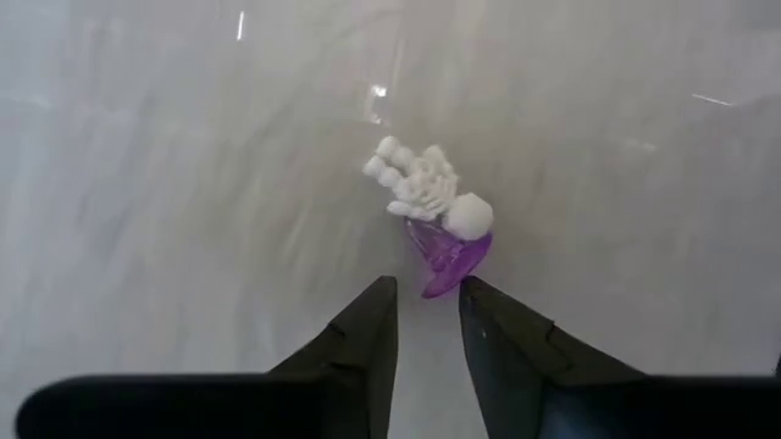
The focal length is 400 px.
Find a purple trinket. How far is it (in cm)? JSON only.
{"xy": [448, 259], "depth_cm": 10.4}
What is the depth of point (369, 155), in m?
0.105
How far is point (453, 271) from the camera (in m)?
0.105
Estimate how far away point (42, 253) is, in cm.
9.5
